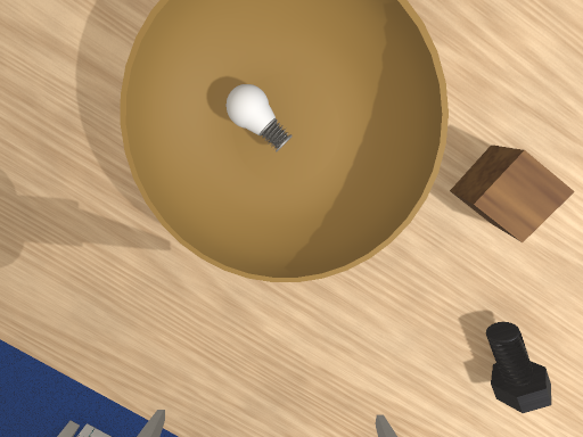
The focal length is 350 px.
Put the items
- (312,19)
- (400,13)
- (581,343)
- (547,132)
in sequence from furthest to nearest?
(581,343), (547,132), (312,19), (400,13)

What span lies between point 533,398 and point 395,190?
0.526 ft

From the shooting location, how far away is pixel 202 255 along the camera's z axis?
19.7 centimetres

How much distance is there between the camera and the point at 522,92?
0.202 metres

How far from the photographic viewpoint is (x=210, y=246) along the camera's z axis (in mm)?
205

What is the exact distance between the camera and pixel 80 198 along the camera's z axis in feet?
0.779

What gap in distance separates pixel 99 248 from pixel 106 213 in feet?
0.089

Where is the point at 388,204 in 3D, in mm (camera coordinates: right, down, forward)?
(55, -8, 200)

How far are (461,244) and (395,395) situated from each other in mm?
125

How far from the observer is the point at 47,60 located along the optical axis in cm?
21.4

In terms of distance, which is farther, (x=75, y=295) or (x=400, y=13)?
(x=75, y=295)

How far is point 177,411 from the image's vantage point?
0.282 metres

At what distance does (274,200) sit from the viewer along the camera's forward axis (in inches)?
8.84

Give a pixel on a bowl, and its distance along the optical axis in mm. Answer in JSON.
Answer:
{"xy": [323, 93], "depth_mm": 205}

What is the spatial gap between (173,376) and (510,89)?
300 millimetres

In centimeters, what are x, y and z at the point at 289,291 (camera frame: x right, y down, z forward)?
(-0.1, 5.1, 24.6)

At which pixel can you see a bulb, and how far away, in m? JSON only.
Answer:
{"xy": [255, 114], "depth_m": 0.190}

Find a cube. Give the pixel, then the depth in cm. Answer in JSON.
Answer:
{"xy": [511, 190], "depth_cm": 18.3}

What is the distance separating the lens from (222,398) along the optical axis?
0.276 m

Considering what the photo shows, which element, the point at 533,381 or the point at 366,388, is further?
the point at 366,388

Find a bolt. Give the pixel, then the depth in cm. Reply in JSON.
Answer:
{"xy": [516, 371], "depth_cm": 22.5}
